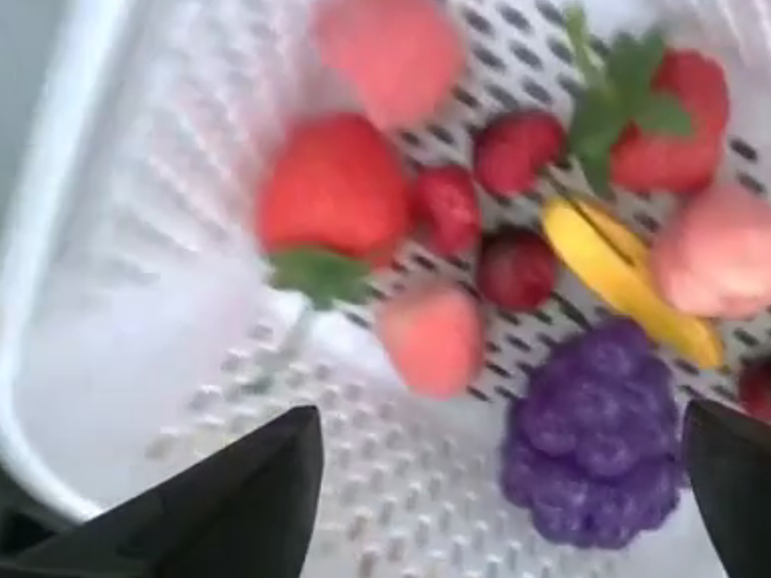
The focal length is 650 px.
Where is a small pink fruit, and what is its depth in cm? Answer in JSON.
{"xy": [426, 320], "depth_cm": 17.4}
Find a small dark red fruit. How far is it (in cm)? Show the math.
Location: (517, 259)
Edge pixels: (508, 307), (527, 229)
Apparent size = √((527 − 508)² + (307 − 229)²) = 80 px
Actual size ≈ 2.1 cm
Depth = focal length × actual size / apparent size = 650 × 2.1 / 80 = 17.1 cm
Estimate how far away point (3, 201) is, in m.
0.193
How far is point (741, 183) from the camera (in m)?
0.167
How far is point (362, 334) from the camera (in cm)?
19.8
